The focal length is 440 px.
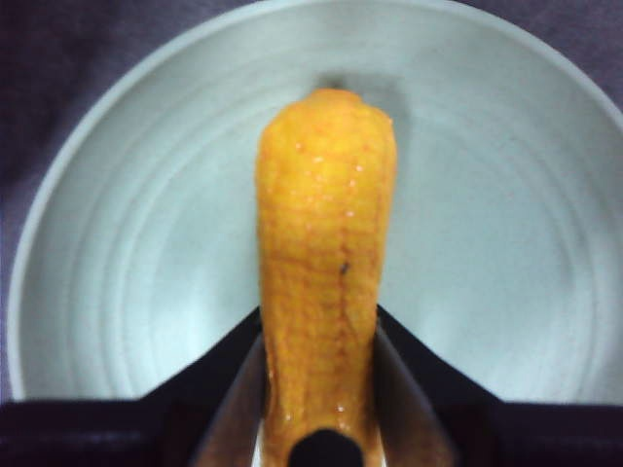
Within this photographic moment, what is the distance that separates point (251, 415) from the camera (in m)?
0.106

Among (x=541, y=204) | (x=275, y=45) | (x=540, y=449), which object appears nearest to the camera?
(x=540, y=449)

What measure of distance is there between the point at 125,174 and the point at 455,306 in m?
0.115

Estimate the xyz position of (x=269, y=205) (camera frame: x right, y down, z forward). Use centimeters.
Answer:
(-1.2, -0.7, 10.9)

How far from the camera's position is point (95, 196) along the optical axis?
0.417ft

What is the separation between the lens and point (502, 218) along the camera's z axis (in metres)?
0.148

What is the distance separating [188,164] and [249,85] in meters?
0.031

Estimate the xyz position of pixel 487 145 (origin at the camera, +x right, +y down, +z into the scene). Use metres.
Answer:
(0.054, -0.028, 0.142)

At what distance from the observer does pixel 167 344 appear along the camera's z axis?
0.145 metres

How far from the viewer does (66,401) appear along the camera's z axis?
58 millimetres

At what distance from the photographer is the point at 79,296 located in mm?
134

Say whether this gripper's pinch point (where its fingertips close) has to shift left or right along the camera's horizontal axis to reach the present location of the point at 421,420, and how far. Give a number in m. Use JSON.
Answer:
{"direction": "right", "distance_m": 0.020}

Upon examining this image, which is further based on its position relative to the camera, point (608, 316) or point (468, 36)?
point (608, 316)

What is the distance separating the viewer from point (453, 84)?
13.4 cm

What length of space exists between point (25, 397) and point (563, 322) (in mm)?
171

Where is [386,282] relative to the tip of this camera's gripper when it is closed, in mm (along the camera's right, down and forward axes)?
(23, -9, 16)

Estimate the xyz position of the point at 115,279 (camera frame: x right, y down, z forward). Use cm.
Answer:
(-6.4, 1.5, 13.9)

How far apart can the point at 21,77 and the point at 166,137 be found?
0.171 ft

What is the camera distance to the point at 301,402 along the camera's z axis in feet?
0.346

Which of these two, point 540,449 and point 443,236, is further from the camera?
point 443,236

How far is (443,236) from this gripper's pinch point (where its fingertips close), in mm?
51

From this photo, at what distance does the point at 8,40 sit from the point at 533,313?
0.632ft

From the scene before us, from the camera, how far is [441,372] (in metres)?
0.092

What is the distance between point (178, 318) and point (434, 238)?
0.089m

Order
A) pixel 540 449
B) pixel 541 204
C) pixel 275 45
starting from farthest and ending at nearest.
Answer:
pixel 541 204 → pixel 275 45 → pixel 540 449

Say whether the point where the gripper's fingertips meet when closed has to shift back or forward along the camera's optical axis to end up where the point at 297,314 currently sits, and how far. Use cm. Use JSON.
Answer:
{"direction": "back", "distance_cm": 2.8}
